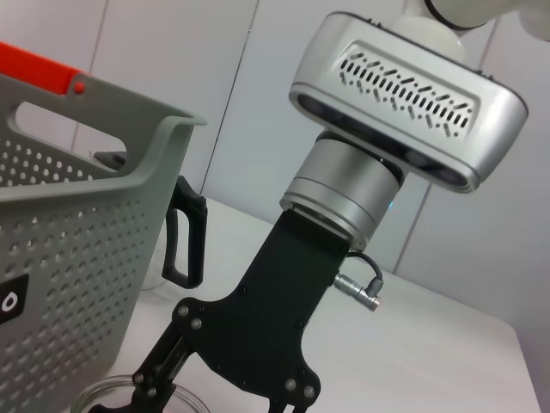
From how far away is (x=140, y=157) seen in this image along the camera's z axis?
0.40 metres

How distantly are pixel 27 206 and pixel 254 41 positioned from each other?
0.80 meters

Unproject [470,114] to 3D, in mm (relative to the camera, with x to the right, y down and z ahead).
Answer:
(89, -43, 233)

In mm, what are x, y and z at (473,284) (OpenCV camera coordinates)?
(336, 122, 866)

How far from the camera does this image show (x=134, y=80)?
27.70 inches

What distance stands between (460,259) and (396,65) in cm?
69.5

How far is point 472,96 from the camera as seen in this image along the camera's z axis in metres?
0.23

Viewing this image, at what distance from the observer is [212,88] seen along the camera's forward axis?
0.92m

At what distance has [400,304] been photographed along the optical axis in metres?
0.76

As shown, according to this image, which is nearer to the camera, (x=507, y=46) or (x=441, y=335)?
(x=441, y=335)

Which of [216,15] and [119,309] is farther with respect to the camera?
[216,15]

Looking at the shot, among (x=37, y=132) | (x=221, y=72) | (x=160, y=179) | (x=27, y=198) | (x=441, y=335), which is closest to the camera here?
(x=27, y=198)

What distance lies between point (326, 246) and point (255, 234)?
0.58 metres

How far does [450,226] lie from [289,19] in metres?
0.45

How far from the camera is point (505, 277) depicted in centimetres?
84.8

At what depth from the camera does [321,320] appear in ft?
1.98

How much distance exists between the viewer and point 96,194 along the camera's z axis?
0.833 ft

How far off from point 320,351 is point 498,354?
0.30 m

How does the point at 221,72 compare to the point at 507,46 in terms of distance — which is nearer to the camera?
the point at 507,46

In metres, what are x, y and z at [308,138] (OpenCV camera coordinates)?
(0.070, -0.129, 0.936)

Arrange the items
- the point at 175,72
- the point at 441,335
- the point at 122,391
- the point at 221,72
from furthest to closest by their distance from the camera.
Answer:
1. the point at 221,72
2. the point at 175,72
3. the point at 441,335
4. the point at 122,391

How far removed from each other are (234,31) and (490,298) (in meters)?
0.63

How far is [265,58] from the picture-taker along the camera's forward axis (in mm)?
949
